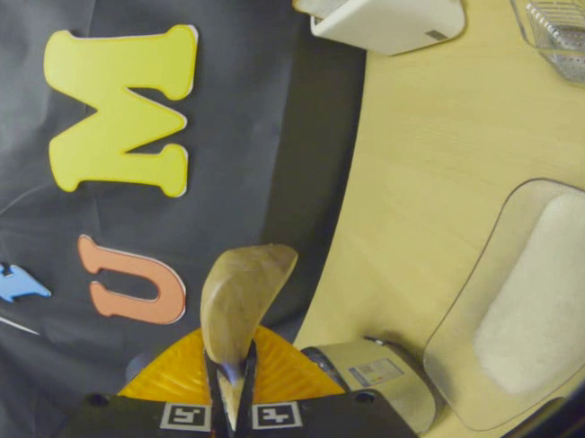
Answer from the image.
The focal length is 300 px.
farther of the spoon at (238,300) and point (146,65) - point (146,65)
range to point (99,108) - 42 cm
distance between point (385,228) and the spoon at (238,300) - 48 cm
